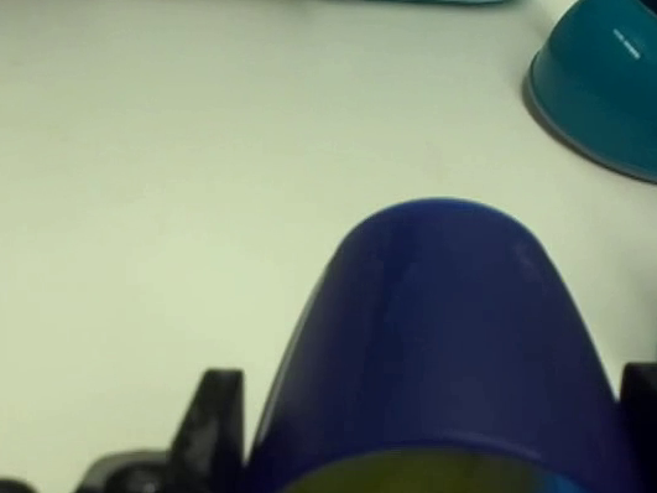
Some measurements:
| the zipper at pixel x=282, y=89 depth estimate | not in frame |
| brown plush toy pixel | not in the image |
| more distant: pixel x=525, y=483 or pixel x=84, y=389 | pixel x=84, y=389 |
